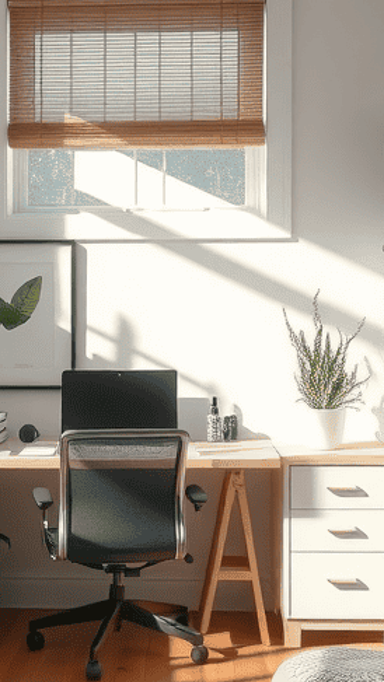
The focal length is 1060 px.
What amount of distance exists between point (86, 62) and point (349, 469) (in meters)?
1.92

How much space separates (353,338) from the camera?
425 centimetres

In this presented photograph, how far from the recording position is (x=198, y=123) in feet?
13.9

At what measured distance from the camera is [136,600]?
4.15 metres

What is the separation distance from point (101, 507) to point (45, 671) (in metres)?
0.60

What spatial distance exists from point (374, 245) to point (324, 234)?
0.66 feet

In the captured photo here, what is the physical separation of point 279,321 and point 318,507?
85cm

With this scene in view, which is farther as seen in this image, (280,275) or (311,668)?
(280,275)

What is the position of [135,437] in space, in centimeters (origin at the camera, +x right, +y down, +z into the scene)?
(-18, 31, 337)

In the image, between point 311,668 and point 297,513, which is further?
point 297,513

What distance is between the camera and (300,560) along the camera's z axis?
12.3ft

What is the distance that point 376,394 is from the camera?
4258 mm

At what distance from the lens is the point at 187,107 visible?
14.1 feet

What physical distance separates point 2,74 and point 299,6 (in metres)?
1.20

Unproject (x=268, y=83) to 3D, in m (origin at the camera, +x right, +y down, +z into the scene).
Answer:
(0.30, -1.01, 4.26)

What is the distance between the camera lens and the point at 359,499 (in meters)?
3.75

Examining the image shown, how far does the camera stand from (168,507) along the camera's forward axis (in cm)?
347

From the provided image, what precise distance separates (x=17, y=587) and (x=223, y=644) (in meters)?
0.95

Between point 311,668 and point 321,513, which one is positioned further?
point 321,513

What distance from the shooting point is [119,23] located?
4.28 meters

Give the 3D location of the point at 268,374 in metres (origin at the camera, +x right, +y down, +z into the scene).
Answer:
(0.30, 0.14, 4.26)
